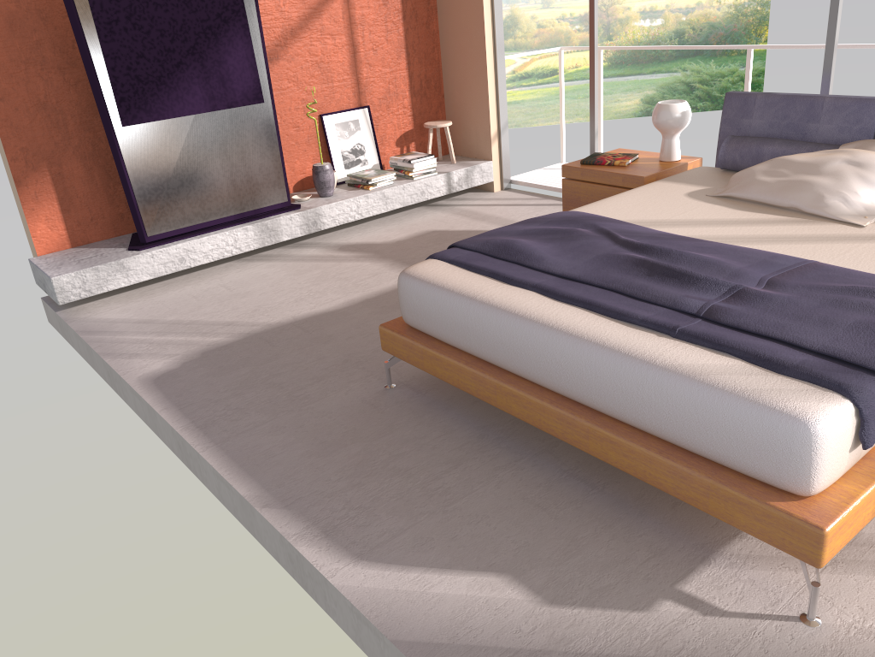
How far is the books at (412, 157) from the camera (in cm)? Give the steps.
Endpoints: (389, 161), (433, 155)
True size ≈ 36.1 cm
Size in the image = sqrt((433 - 389)^2 + (161 - 155)^2) = 44 px
Focal length ≈ 760 px
Depth = focal length * true size / size in the image = 760 * 36.1 / 44 = 623.5 cm
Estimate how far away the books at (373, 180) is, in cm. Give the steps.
Endpoints: (348, 182), (395, 178)
True size ≈ 37.8 cm
Size in the image = sqrt((395 - 348)^2 + (182 - 178)^2) = 47 px
Depth = focal length * true size / size in the image = 760 * 37.8 / 47 = 611.2 cm
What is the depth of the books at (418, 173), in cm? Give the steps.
Endpoints: (394, 171), (436, 169)
True size ≈ 34.5 cm
Size in the image = sqrt((436 - 394)^2 + (171 - 169)^2) = 42 px
Depth = focal length * true size / size in the image = 760 * 34.5 / 42 = 624.3 cm
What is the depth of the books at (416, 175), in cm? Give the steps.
Endpoints: (395, 175), (436, 173)
True size ≈ 33.6 cm
Size in the image = sqrt((436 - 395)^2 + (175 - 173)^2) = 41 px
Depth = focal length * true size / size in the image = 760 * 33.6 / 41 = 622.8 cm
